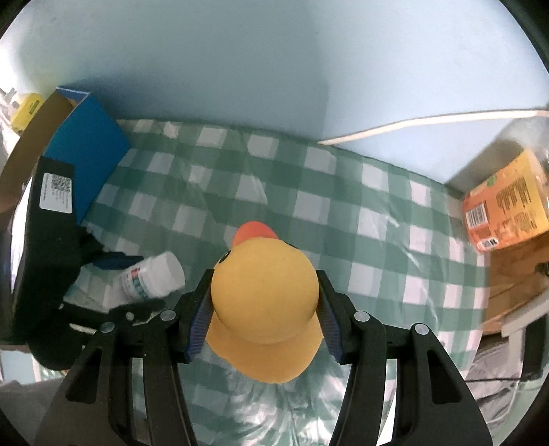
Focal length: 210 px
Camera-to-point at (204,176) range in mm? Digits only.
209
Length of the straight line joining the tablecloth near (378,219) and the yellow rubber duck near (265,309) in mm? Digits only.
164
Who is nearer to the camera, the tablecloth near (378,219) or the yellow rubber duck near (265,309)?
yellow rubber duck
